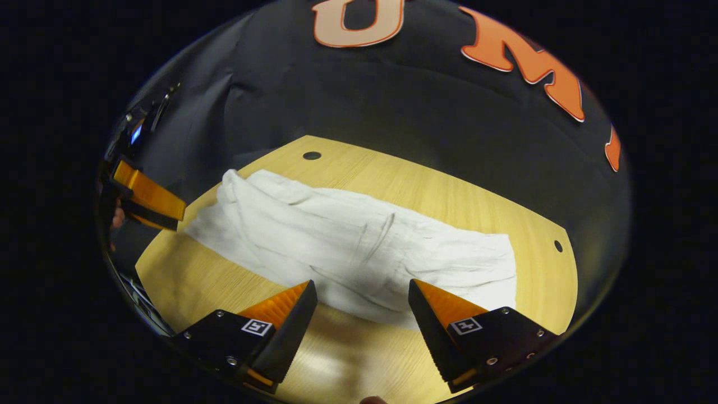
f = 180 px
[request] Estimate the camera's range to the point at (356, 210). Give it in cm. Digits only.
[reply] 34.1
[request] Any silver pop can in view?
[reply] No
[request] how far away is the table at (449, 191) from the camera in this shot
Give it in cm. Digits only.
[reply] 46.4
